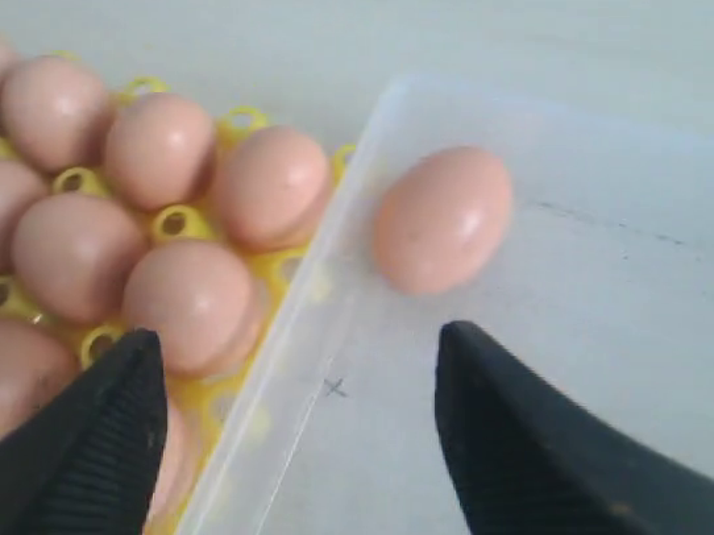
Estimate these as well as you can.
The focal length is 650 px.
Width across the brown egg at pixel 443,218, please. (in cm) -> approximately 5.8 cm
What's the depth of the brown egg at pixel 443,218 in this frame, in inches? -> approximately 8.7 in
